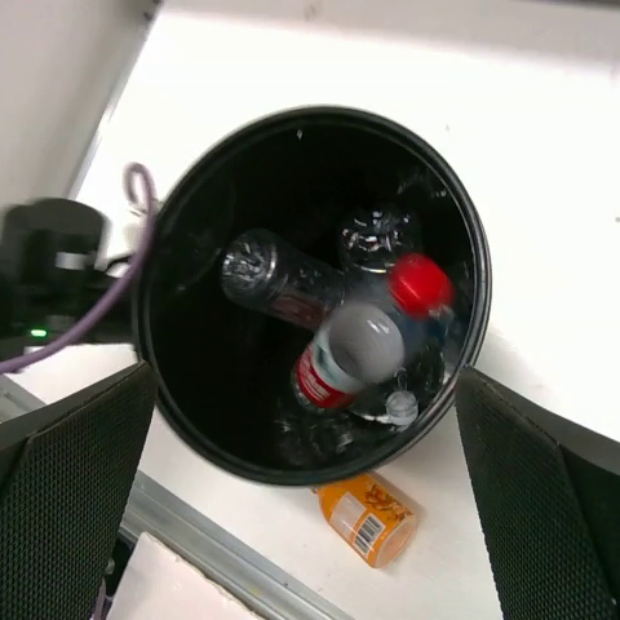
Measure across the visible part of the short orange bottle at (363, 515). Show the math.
Real size ≈ 6.0 cm
Opposite edges: (342, 537), (387, 492)
Apparent size = √((387 − 342)² + (537 − 492)²) = 64 px
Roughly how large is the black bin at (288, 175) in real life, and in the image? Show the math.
Real size ≈ 22.6 cm
Opposite edges: (255, 479), (374, 115)
Apparent size = √((374 − 255)² + (479 − 115)²) = 383 px
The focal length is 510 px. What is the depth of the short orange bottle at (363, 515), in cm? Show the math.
Depth = focal length × real size ÷ apparent size = 510 × 6.0 ÷ 64 = 47.8 cm
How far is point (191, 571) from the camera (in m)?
0.594
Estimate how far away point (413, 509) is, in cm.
51.9
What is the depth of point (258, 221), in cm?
41.6
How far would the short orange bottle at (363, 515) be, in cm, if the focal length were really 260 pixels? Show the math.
Depth = focal length × real size ÷ apparent size = 260 × 6.0 ÷ 64 = 24.4 cm
